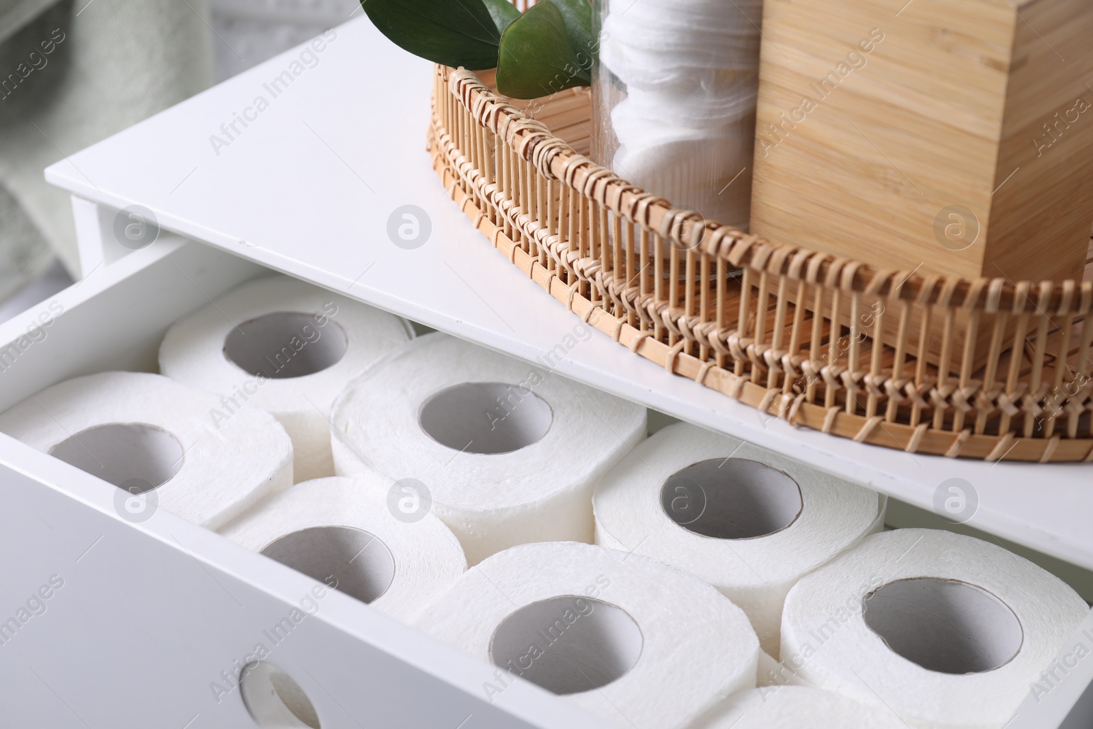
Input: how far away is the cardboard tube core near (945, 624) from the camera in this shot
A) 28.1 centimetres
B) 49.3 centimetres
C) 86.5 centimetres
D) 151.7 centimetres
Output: B)
